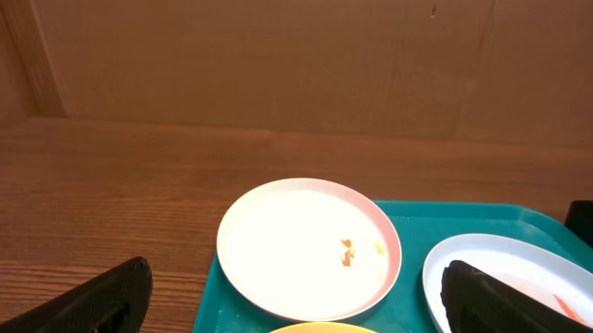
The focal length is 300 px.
Is the white plate seen at (291,223) outside the sphere of radius 100 millimetres centered on the gripper fingertips? Yes or no?
Yes

Does the tray seen at (427,222) lie to the left of the gripper? Yes or no?
No

